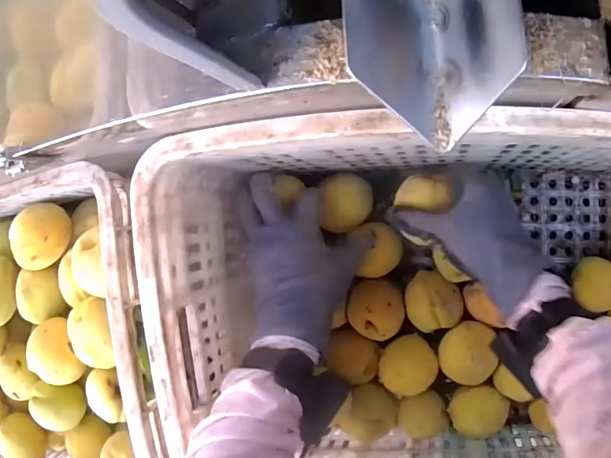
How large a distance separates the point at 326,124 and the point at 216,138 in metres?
0.081

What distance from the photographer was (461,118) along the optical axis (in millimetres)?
225

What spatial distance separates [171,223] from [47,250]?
0.169m

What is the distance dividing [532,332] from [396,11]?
26.4 cm

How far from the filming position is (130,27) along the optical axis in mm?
147

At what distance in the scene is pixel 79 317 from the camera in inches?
16.58

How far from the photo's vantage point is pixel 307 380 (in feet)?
1.314

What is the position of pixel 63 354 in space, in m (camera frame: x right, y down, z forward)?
(-0.257, 0.117, 0.450)

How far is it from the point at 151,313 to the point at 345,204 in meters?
0.254

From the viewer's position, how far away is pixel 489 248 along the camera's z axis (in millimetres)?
385

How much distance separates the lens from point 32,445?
0.506 meters

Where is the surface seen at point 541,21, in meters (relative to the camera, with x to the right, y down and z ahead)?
(0.115, -0.115, 0.214)

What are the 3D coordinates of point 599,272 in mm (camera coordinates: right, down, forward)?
(321, 36, 462)

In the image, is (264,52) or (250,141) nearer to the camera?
(264,52)

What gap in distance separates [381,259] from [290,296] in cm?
15.3

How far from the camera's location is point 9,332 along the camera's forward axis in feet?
1.695

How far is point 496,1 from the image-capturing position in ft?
0.665

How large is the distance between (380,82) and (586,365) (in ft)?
0.811

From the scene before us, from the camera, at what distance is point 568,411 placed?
0.305 meters
